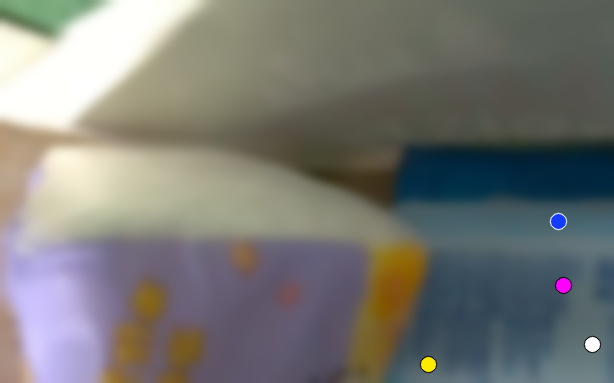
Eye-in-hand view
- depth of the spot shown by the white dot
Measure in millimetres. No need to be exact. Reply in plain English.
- The estimated depth of the spot shown by the white dot from the camera is 110 mm.
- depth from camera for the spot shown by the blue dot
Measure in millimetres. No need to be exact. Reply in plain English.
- The camera is separated from the spot shown by the blue dot by 117 mm.
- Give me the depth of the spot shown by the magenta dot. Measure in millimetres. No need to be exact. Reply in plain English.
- The estimated depth of the spot shown by the magenta dot from the camera is 113 mm.
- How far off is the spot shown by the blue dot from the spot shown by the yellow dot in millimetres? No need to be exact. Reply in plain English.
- The real-world distance between the spot shown by the yellow dot and the spot shown by the blue dot is approximately 39 mm.
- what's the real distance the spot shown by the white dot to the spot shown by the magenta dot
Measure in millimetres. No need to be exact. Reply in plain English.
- The segment joining the spot shown by the white dot and the spot shown by the magenta dot has a length of 12 mm.
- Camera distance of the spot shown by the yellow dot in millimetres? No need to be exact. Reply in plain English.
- The camera is separated from the spot shown by the yellow dot by 120 mm.
